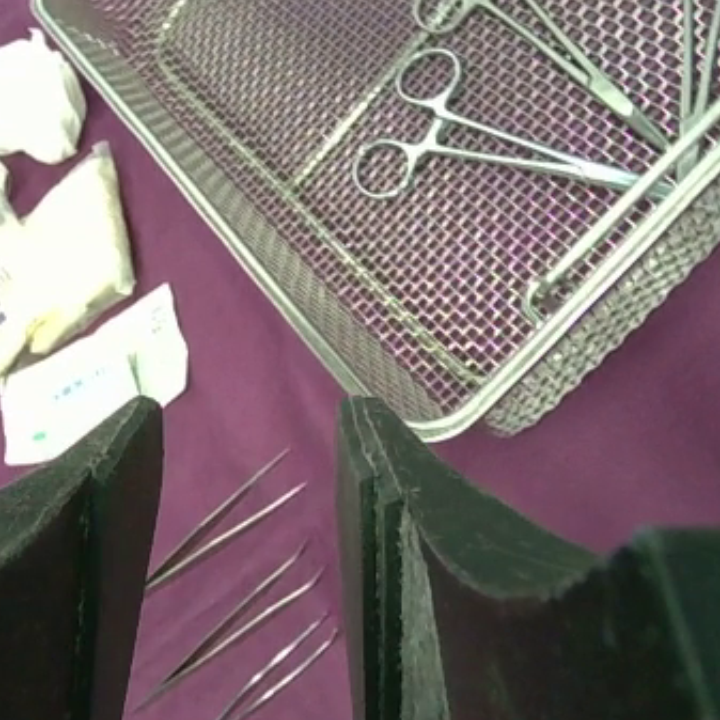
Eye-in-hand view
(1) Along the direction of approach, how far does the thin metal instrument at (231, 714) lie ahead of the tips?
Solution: 0.4 in.
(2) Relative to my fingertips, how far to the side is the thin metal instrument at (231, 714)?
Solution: 0.7 in left.
